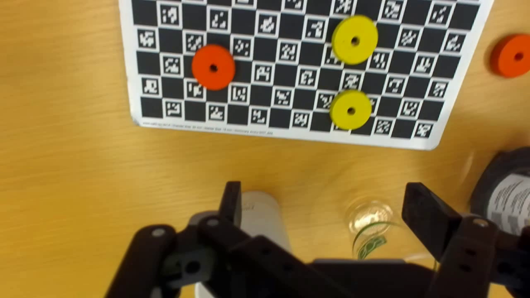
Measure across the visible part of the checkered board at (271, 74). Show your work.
Real size ≈ 29.9 cm
Edge pixels: (127, 74), (464, 74)
Apparent size = 464 - 127 = 337 px
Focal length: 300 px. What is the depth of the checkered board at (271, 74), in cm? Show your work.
Distance from the camera = focal length × real size / apparent size = 300 × 29.9 / 337 = 26.6 cm
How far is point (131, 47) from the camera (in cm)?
25.9
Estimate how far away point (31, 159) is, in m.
0.312
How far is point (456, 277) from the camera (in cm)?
8.0
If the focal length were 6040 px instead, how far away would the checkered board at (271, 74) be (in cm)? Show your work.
Distance from the camera = focal length × real size / apparent size = 6040 × 29.9 / 337 = 535.9 cm
